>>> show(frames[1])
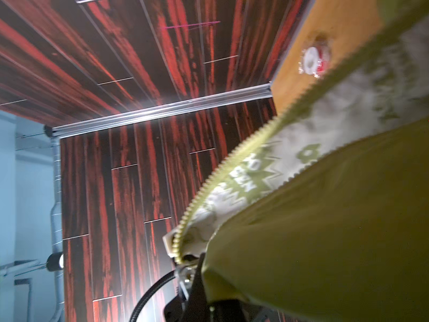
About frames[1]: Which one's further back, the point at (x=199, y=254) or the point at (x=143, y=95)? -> The point at (x=143, y=95)
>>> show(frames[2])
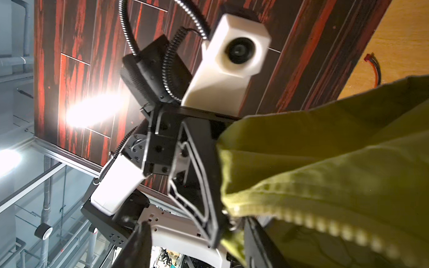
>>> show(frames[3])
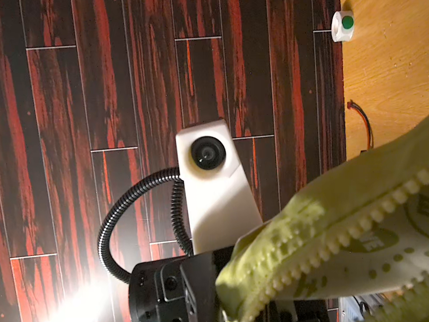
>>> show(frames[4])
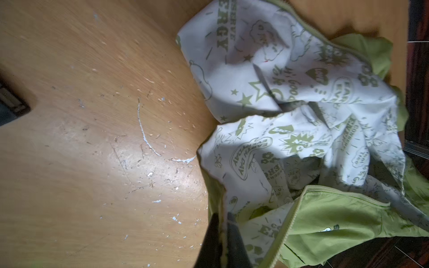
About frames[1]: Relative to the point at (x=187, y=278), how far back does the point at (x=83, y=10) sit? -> 21.1cm
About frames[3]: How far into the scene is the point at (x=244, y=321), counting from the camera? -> 10.6cm
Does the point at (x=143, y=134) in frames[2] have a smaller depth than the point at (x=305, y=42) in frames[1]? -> Yes
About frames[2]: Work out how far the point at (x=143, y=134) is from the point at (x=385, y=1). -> 63.3cm
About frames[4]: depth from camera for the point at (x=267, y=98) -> 14.5cm
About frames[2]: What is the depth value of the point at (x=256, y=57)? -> 14.6cm
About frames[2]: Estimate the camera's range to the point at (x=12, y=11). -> 177.1cm
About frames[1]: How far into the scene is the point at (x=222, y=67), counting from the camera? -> 60.8cm
